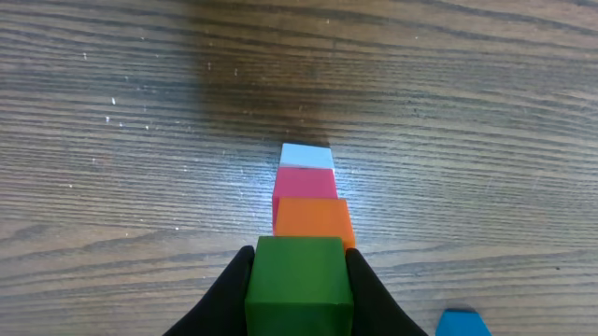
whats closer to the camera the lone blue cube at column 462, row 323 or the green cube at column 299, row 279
The green cube
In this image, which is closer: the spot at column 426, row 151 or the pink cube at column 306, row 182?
The pink cube at column 306, row 182
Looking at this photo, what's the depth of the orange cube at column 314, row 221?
11.1 cm
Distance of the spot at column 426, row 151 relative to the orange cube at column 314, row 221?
8.8 cm
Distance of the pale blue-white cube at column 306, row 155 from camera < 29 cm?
Yep
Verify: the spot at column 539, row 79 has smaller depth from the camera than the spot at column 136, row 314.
Yep
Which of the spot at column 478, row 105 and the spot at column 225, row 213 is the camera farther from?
The spot at column 225, row 213
